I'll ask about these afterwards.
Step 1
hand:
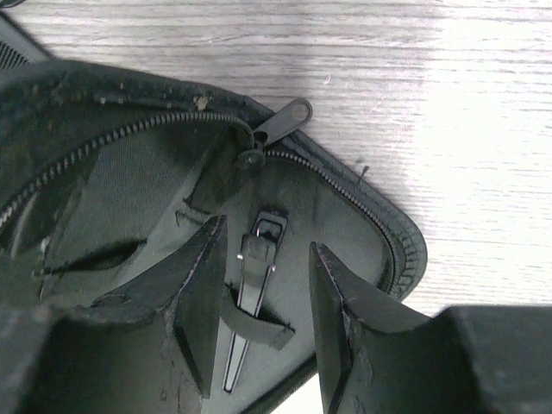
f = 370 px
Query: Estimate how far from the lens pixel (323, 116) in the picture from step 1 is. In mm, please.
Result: ~145 mm
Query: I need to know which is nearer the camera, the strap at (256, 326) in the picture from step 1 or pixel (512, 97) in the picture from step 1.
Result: Pixel (512, 97) in the picture from step 1
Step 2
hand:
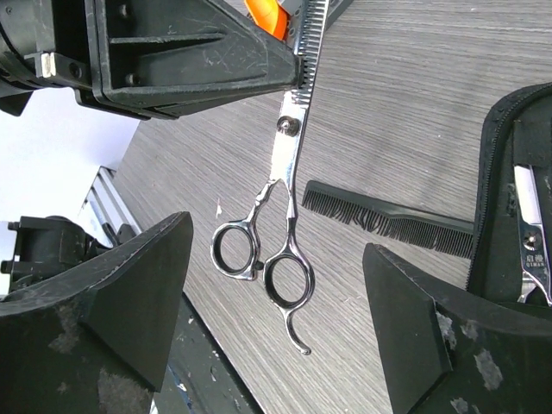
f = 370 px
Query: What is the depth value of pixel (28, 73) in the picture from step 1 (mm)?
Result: ~66 mm
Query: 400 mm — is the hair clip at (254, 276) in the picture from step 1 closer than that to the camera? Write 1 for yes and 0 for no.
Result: 1
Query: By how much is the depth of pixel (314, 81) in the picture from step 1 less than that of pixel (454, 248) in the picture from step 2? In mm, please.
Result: 89 mm
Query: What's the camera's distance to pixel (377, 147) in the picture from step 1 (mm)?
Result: ~148 mm
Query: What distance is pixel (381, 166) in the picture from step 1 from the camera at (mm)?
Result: ~152 mm
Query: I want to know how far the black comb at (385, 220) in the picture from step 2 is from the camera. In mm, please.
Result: ~267 mm
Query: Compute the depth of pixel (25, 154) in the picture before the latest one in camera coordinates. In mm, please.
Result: ~77 mm
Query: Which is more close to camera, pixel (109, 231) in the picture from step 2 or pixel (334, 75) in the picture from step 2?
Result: Pixel (334, 75) in the picture from step 2
